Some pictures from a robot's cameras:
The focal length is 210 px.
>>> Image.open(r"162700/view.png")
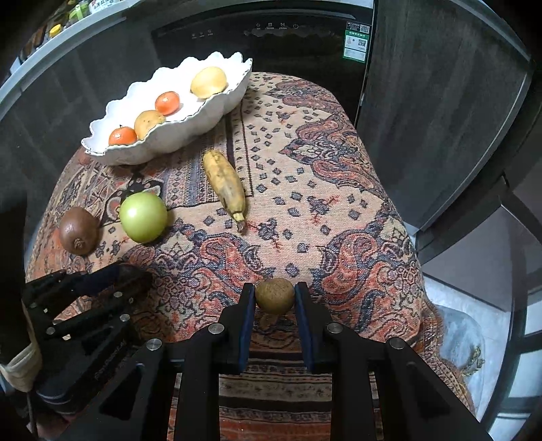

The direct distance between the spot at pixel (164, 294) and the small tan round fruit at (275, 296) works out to 0.11 m.
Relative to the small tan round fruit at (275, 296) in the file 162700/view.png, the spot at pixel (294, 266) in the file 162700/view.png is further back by 0.05 m.
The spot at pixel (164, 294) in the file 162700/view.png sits 0.16 m from the camera.
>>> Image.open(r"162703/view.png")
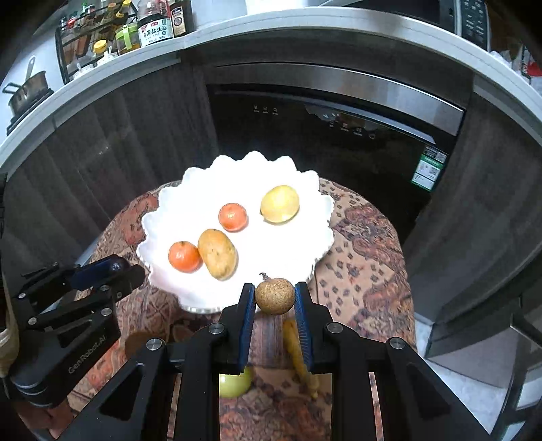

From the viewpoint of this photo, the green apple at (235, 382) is 0.17 m away.
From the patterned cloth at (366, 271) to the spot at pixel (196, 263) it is 0.24 m.
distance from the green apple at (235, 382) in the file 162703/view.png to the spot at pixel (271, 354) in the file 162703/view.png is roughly 0.06 m
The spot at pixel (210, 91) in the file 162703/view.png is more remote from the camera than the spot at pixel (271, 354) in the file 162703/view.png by 0.24 m.
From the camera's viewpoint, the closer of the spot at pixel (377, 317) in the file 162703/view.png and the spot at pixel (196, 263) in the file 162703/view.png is the spot at pixel (377, 317) in the file 162703/view.png.
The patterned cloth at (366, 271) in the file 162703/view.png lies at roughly 0.28 m from the camera.
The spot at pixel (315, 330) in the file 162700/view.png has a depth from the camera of 0.08 m.
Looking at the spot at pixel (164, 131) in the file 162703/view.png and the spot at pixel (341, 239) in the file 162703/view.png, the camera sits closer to the spot at pixel (341, 239) in the file 162703/view.png.
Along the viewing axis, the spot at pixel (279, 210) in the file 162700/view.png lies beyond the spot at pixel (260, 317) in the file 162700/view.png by 0.04 m.
